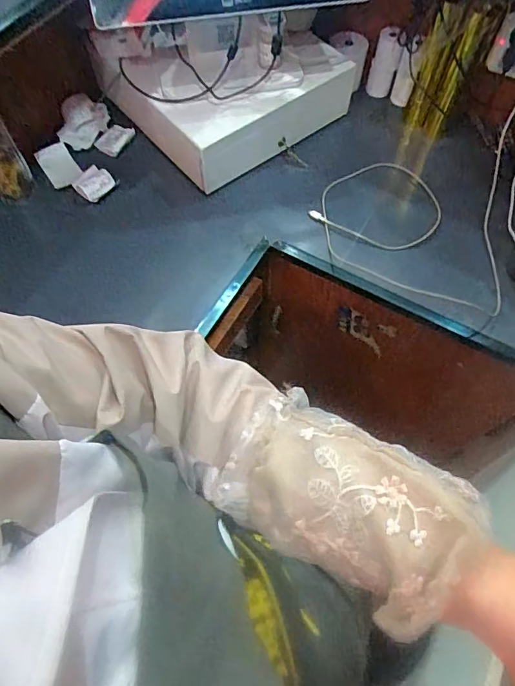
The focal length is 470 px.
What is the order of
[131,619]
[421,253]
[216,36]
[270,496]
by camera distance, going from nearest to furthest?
[131,619] < [270,496] < [216,36] < [421,253]

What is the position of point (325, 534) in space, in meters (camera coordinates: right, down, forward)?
(0.041, 0.114, 0.281)

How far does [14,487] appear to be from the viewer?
200 millimetres

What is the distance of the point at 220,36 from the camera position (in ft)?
2.256

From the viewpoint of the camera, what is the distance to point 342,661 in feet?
1.666

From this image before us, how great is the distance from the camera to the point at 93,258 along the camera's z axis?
2.774 ft

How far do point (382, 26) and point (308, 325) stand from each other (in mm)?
547

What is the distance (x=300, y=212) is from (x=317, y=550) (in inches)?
25.36

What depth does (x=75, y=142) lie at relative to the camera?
0.856 metres

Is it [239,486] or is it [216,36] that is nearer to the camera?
[239,486]

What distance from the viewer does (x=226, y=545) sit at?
0.308 m

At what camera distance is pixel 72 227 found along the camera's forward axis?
82.9 centimetres

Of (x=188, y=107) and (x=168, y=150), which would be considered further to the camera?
(x=168, y=150)

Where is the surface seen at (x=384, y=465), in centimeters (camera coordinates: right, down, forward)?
(7.4, 7.1, 27.4)

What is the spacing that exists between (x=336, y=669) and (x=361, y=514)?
1.139ft

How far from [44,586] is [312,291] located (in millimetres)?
747

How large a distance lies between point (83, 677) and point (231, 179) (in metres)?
0.757

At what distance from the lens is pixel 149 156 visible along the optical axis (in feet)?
2.794

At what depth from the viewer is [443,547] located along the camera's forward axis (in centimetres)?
25.4

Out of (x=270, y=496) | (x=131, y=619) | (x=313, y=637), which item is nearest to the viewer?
(x=131, y=619)

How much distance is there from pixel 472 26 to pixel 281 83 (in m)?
0.299

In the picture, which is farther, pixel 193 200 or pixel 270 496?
pixel 193 200

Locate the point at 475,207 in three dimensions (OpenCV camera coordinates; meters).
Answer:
(0.436, -0.272, 0.942)
